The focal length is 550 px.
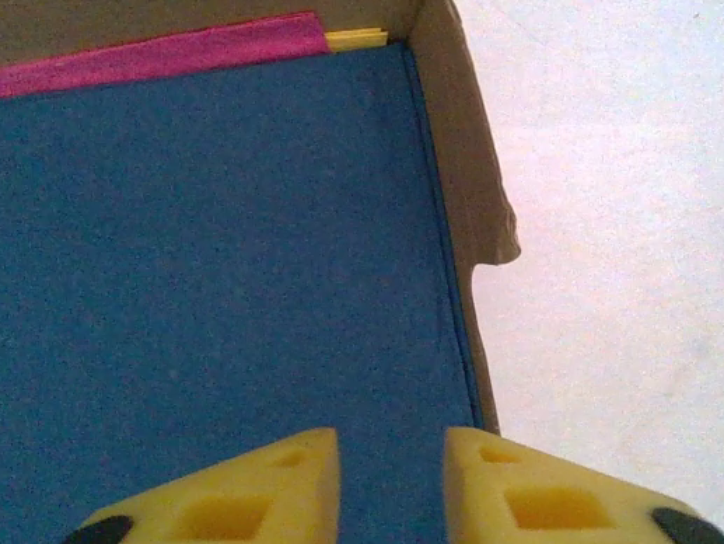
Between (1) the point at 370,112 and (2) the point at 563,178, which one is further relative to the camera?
(2) the point at 563,178

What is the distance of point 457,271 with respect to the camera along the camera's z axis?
148mm

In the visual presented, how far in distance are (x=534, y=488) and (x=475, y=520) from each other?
0.033ft

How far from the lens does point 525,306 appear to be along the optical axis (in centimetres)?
16.8

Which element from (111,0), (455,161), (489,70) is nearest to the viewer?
(111,0)

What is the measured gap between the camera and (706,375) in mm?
174

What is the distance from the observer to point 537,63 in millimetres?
163

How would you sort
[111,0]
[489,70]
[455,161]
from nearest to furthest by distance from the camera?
1. [111,0]
2. [455,161]
3. [489,70]

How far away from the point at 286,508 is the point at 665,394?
0.15 meters

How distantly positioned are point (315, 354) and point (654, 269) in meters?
0.11

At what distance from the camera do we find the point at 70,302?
0.465 ft

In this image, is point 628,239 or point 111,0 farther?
point 628,239

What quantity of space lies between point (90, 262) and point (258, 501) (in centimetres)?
9.4

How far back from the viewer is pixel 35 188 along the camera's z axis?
0.452 ft

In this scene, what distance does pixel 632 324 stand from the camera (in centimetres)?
17.1

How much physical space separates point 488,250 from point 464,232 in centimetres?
1.4

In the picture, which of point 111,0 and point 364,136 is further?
point 364,136

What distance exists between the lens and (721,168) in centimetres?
16.9

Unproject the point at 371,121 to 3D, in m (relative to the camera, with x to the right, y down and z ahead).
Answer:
(0.003, -0.039, 0.141)

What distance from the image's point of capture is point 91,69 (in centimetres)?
13.1

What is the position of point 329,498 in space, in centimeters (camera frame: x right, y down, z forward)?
(-0.5, 3.5, 8.6)

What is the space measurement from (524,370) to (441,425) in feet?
0.12

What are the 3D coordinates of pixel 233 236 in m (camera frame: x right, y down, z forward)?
(-0.033, -0.009, 0.143)
